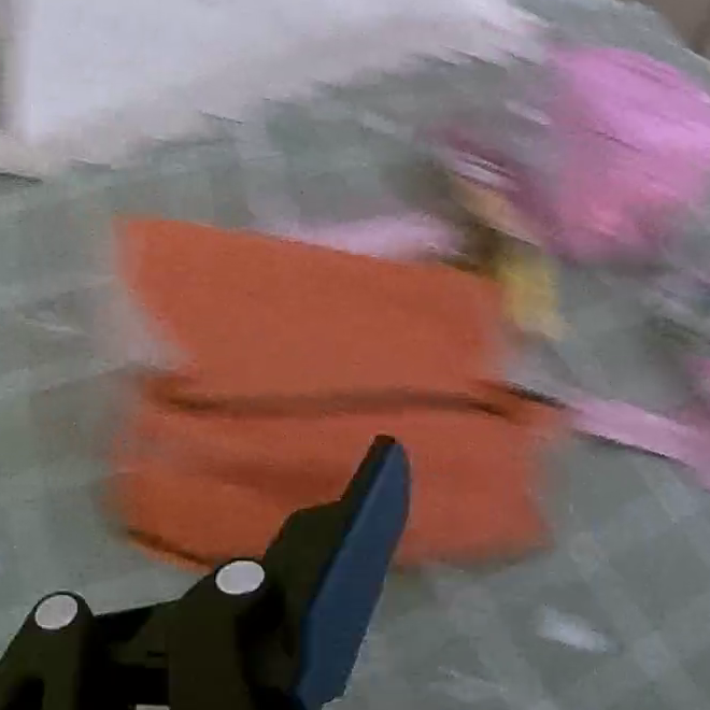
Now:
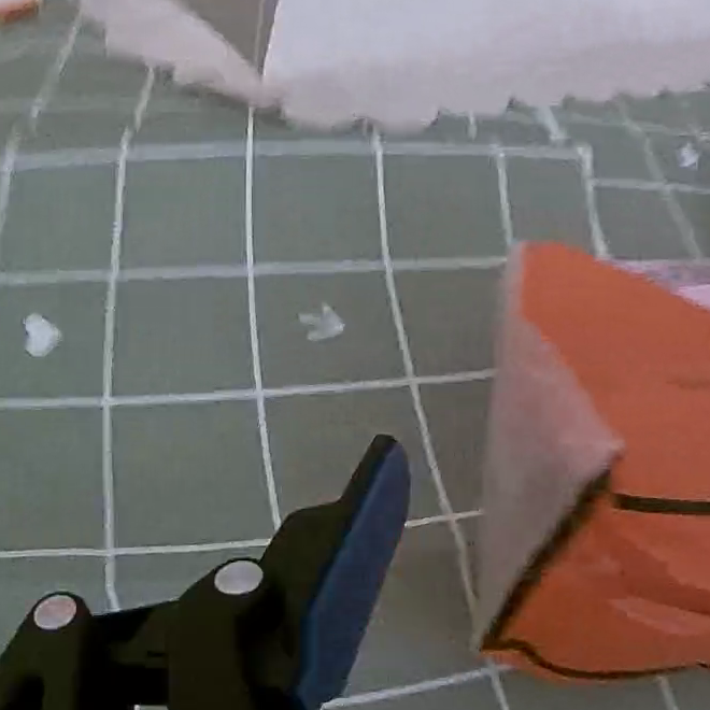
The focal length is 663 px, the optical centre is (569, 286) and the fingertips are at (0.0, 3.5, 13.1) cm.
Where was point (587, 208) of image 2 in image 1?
[285, 192]
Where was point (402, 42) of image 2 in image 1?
[123, 89]
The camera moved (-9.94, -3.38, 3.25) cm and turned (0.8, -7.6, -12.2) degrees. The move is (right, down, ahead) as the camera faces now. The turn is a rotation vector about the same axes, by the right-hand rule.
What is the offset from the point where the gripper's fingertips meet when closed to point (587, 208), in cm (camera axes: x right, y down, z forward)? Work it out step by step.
In image 1: (285, 192)
Lens distortion: too large to triangulate
Estimated depth ~ 27.9 cm
Right of the camera = (x - centre x) * depth / focal length = (587 - 569) * 27.9 / 663 = 0.8 cm
Down from the camera = (y - centre y) * depth / focal length = (208 - 286) * 27.9 / 663 = -3.3 cm
From the fingertips = (right, down, depth) - fingertips = (0.8, -3.3, 27.9) - (0.0, 3.5, 13.1) = (0.8, -6.8, 14.8) cm
Is that point where the fingertips would close? no
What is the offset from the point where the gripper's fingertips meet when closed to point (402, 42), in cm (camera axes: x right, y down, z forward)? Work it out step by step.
In image 1: (123, 89)
Lens distortion: too large to triangulate
Estimated depth ~ 28.1 cm
Right of the camera ~ -7.6 cm
Down from the camera ~ -11.1 cm
From the fingertips = (right, down, depth) - fingertips = (-7.6, -11.1, 28.1) - (0.0, 3.5, 13.1) = (-7.6, -14.6, 15.0) cm
Is that point where the fingertips would close? no
